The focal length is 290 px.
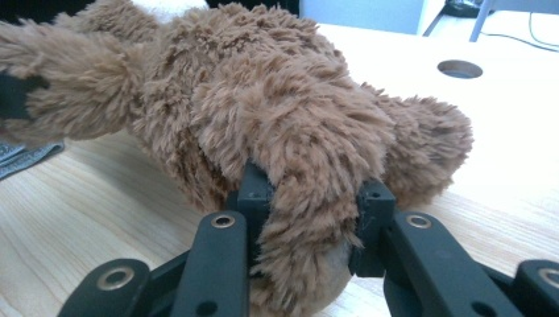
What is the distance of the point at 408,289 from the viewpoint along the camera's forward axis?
6.9cm

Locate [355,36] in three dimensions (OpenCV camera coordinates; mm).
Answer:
(119, -190, 445)

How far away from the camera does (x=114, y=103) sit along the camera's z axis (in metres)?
0.134

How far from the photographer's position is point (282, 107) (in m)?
0.086

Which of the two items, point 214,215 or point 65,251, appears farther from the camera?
point 65,251

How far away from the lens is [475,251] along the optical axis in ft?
0.598

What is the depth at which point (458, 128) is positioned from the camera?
0.165 m

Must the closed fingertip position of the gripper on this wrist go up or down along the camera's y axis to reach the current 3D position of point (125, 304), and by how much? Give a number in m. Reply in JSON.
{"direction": "down", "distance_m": 0.019}

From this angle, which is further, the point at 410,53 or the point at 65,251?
the point at 410,53

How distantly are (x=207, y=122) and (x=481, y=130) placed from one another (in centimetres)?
27.2

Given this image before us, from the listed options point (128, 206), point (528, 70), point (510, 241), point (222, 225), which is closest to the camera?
point (222, 225)

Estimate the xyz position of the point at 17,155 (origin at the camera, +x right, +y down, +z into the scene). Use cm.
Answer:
(-25.8, -0.3, 28.1)

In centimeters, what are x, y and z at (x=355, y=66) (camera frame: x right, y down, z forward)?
(10.0, -12.0, 37.5)

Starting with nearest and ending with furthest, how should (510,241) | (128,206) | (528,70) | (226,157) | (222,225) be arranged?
(222,225) < (226,157) < (510,241) < (128,206) < (528,70)

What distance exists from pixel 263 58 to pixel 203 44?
0.032 metres

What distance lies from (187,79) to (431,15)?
219.8 cm

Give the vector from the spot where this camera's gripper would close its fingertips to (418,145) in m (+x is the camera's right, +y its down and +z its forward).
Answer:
(0.068, -0.013, 0.044)

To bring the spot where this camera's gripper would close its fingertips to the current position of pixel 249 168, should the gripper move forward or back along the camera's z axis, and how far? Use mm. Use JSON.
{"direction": "back", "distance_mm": 27}

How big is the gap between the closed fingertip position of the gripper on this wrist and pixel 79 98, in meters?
0.103

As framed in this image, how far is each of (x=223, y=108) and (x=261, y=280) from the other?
5.4cm

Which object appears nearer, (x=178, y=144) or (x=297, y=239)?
(x=297, y=239)

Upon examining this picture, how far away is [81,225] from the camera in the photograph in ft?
0.741

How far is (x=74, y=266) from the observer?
201 millimetres

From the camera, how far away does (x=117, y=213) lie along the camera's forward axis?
23.1 cm

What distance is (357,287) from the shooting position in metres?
0.173

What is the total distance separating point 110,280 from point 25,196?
0.278 metres

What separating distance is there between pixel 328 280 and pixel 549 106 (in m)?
0.335
